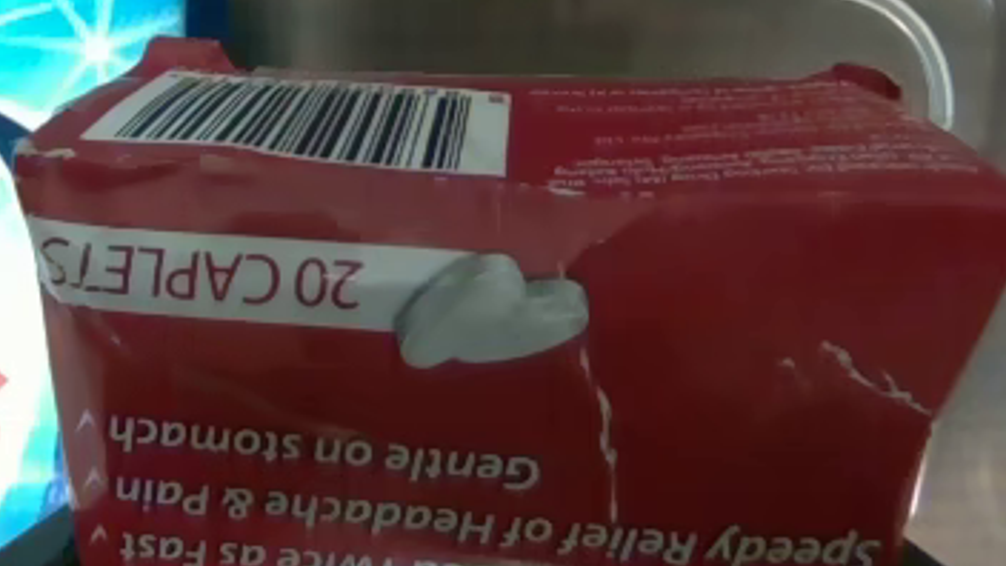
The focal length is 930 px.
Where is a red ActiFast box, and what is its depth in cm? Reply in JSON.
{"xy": [515, 338], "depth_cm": 6.2}
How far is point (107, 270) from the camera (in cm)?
6.2
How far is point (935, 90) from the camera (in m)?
0.147
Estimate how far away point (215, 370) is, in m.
0.063
